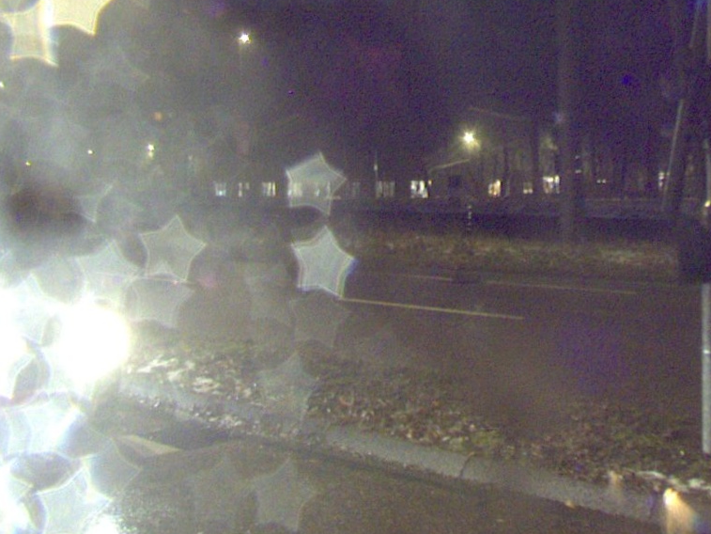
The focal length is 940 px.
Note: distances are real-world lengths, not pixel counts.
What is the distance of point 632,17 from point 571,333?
48.5 m

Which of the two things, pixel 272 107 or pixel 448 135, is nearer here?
pixel 448 135

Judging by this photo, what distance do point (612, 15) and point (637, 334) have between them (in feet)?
152

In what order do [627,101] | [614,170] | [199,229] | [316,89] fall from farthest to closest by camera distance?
1. [316,89]
2. [627,101]
3. [614,170]
4. [199,229]

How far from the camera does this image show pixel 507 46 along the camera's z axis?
6364cm

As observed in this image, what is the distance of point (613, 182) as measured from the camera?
185ft

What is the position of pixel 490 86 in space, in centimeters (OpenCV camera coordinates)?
(943, -1222, 6429)

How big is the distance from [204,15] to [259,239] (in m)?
60.1

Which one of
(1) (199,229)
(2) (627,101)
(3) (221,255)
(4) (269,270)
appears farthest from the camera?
(2) (627,101)

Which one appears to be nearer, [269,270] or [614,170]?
[269,270]

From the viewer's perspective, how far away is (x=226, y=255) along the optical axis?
1945 cm

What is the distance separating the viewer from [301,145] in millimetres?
65526

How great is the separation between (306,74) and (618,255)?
52657 millimetres

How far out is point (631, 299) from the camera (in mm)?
12573

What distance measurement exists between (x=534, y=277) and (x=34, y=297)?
999 cm

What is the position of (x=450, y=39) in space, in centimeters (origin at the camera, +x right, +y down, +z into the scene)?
(688, -1598, 6667)

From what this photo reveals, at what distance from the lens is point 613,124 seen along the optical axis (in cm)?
5302

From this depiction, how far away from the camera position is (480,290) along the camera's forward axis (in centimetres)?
1372

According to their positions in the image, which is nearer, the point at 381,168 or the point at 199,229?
the point at 199,229

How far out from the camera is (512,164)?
54.6 m

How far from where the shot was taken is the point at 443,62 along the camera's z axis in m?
60.7

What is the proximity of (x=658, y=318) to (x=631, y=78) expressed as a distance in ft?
139

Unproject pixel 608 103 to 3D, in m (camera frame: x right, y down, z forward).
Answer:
(15.12, -9.45, 55.21)
